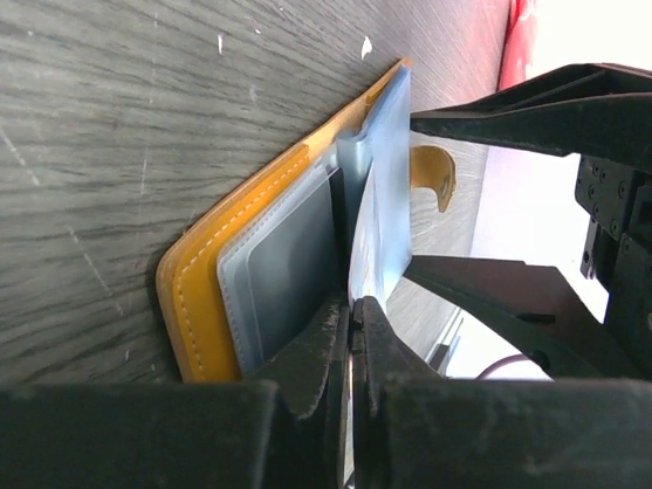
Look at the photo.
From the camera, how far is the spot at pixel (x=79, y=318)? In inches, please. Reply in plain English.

Roughly 3 in from the viewpoint.

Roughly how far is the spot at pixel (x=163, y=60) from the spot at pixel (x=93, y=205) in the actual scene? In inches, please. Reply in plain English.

Somewhere around 1 in.

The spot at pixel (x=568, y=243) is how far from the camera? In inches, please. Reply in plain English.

About 25 in from the camera.

